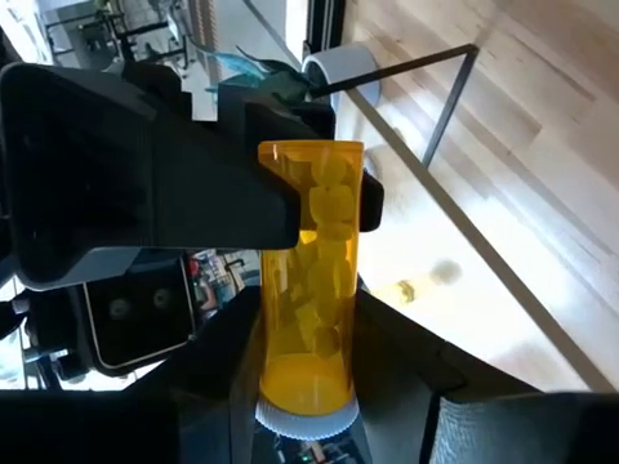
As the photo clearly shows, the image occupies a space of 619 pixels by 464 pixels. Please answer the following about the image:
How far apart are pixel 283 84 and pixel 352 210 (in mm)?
474

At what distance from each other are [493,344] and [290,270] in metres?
0.26

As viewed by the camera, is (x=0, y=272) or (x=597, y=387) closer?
(x=0, y=272)

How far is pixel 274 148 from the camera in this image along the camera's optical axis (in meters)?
0.09

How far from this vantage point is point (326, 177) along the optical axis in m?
0.09

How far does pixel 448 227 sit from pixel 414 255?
6.2 centimetres

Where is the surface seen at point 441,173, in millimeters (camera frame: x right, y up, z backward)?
(161, 72, -532)

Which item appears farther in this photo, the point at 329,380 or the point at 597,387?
the point at 597,387

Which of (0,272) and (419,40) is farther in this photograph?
(419,40)

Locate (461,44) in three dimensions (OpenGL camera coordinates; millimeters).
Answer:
(149, 187, -429)

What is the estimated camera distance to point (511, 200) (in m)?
0.44

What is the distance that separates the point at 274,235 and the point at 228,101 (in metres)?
0.07

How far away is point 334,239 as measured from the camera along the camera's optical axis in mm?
89

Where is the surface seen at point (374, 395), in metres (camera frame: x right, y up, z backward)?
(0.012, -0.032, -0.082)

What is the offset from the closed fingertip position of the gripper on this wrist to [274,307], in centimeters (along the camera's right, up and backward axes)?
(-0.8, 0.4, 1.9)

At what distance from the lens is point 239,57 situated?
0.51 m

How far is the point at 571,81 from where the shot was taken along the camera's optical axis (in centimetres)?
34.2

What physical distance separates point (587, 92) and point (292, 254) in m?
0.34

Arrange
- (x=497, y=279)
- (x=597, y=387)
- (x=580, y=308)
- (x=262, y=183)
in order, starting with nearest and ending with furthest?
(x=262, y=183)
(x=597, y=387)
(x=497, y=279)
(x=580, y=308)

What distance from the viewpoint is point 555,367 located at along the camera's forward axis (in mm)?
256

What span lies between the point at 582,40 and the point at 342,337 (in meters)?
0.34

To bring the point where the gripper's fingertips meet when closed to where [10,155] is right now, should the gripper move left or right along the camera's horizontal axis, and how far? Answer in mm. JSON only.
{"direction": "left", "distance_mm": 82}

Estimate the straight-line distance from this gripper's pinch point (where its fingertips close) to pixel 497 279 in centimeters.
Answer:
20.3

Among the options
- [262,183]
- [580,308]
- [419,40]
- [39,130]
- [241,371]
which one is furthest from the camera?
[419,40]

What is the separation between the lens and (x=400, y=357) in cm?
7.1

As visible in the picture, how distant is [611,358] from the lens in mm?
400

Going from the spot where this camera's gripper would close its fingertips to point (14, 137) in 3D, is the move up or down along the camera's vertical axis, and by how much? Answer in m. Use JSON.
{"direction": "up", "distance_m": 0.046}
